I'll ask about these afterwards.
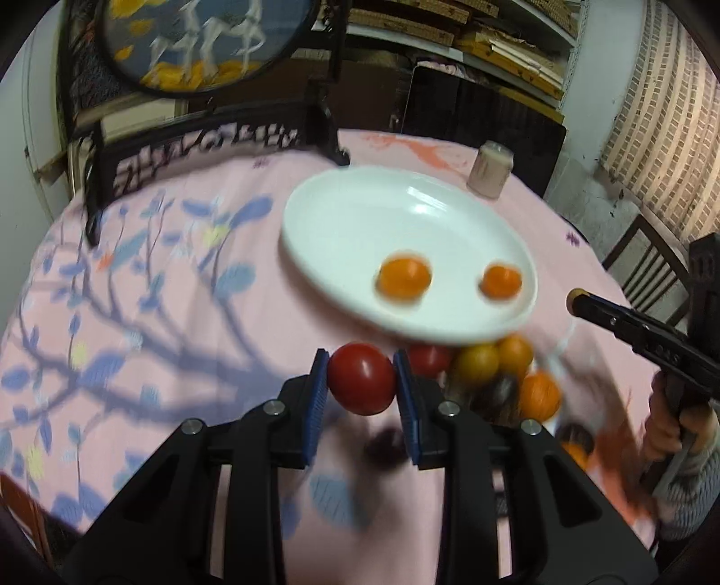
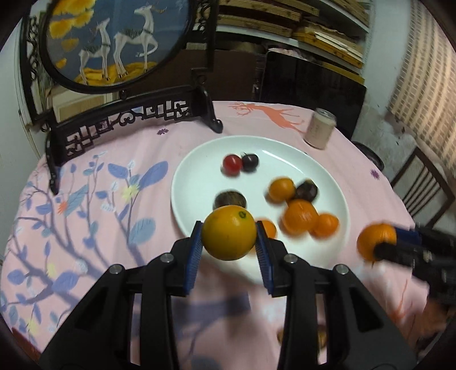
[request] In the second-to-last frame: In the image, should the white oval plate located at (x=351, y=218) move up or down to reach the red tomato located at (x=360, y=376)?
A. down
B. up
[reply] A
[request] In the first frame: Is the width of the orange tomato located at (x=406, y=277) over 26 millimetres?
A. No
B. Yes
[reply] B
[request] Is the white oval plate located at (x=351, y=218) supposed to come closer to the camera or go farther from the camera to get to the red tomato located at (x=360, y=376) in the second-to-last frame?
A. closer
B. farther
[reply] A
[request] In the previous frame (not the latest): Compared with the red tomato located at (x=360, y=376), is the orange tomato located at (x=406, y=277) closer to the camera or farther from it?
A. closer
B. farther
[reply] B
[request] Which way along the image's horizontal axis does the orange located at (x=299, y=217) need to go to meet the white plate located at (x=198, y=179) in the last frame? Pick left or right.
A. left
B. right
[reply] A
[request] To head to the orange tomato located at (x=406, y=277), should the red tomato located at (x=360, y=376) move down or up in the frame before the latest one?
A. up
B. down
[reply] A
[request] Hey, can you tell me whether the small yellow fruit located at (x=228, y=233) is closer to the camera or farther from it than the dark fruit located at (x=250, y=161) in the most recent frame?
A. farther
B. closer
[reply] B
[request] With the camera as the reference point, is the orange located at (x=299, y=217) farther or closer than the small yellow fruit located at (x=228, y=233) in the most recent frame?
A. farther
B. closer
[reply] A
